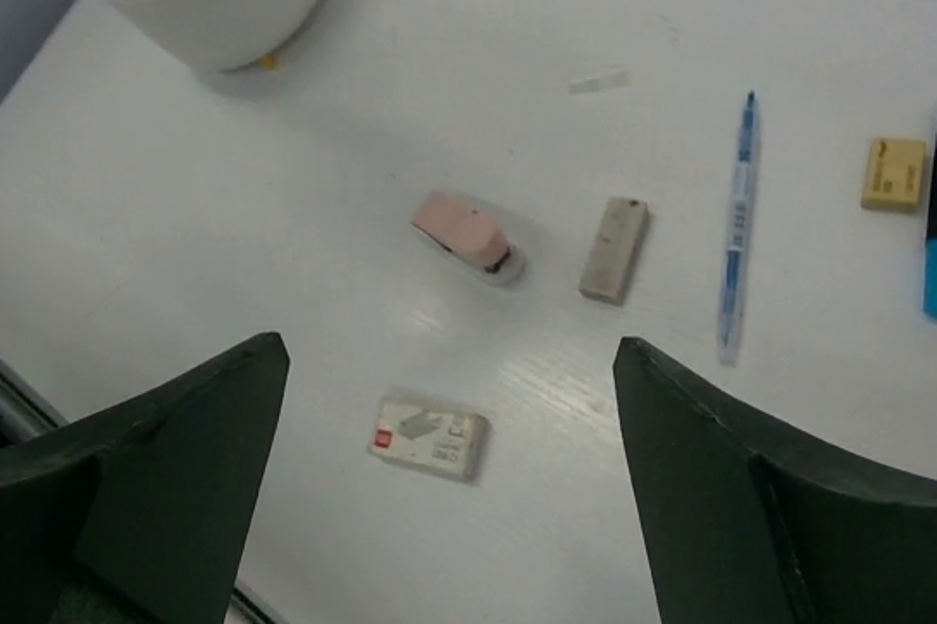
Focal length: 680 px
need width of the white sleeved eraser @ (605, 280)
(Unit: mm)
Looks like 22 millimeters.
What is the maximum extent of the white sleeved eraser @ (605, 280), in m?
close to 0.055 meters
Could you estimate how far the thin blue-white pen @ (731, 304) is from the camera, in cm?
The depth is 31.9 centimeters.
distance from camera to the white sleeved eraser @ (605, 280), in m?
Roughly 0.337 meters.
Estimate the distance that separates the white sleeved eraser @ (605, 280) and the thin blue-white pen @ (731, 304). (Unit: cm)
The distance is about 6.0 centimeters.
